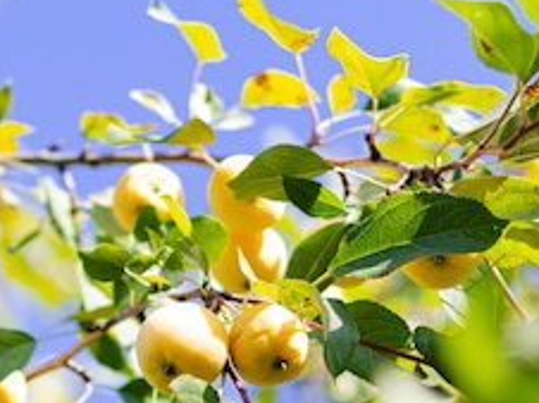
Find the distance between point [435, 211] and the green leaf at pixel [413, 232].
A: 98 mm
B: 50 mm
C: 25 mm
D: 13 mm
=> D
Where along the depth axis is the green leaf at pixel [413, 232], counting from the camera?
A: 886 mm
B: 1371 mm
C: 2122 mm
=> A
Give the depth of point [428, 234] relative to the camera.
A: 2734 mm
B: 1555 mm
C: 4806 mm
D: 884 mm
=> D
Work out how far point [435, 211] is from the camera's viewpoint.
A: 612 mm
B: 880 mm
=> B
